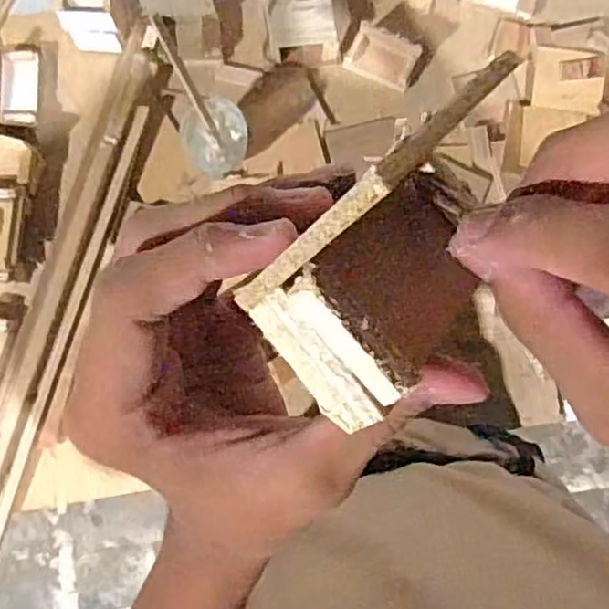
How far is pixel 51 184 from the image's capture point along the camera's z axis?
2.411ft

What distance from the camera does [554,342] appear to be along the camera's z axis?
17.2cm

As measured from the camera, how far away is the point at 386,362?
0.520 ft

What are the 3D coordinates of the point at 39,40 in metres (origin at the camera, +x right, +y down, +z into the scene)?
(-0.290, -0.292, 0.744)

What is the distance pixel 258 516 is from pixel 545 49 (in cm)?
68.9

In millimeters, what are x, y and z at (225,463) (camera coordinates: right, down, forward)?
(-23, 46, 205)

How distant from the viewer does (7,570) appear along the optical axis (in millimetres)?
1462

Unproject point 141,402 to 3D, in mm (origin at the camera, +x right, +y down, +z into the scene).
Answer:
(-44, 26, 191)

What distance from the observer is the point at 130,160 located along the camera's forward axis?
722mm

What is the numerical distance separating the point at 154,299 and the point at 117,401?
0.108 feet

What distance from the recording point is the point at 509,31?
75.1cm

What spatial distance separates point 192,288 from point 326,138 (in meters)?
0.593

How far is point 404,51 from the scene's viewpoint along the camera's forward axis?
72.1 centimetres

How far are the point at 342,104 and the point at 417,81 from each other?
3.46 inches

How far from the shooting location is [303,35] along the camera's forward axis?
69.8 cm

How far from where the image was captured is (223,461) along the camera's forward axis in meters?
0.205

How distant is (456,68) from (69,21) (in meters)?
0.422

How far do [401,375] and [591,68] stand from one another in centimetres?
70.5
